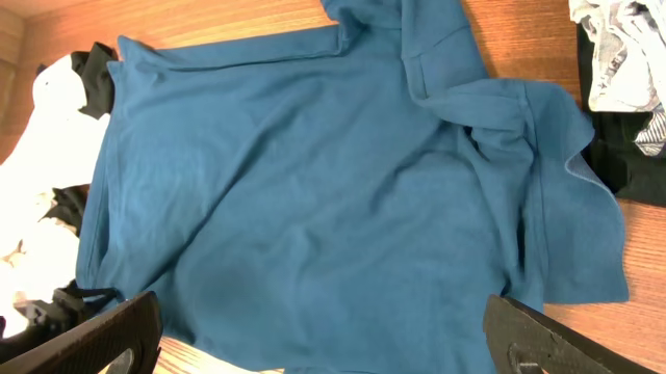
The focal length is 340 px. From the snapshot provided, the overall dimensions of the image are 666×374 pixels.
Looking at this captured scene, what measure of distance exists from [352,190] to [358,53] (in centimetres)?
17.1

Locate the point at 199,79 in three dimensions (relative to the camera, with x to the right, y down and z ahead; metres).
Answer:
(-0.202, -0.166, 0.521)

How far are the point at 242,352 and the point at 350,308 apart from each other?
158 millimetres

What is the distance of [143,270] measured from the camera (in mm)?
513

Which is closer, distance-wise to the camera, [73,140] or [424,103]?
[424,103]

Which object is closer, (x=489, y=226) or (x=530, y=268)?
(x=530, y=268)

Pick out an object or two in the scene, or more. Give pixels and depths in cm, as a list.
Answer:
- whole shirt (312, 187): 41.7 cm

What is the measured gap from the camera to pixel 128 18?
61.7cm

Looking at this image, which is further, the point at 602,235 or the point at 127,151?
the point at 127,151

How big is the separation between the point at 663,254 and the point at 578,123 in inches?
5.24

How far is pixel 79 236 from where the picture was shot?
0.559m

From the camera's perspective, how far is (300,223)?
418 mm

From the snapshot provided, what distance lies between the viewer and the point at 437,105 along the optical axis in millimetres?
334

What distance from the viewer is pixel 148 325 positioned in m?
0.088

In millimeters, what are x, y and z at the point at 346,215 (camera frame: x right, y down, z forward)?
(19, 34, 395)

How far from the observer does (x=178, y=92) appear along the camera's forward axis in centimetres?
53.6

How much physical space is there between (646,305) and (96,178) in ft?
2.397

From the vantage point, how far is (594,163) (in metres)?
0.296
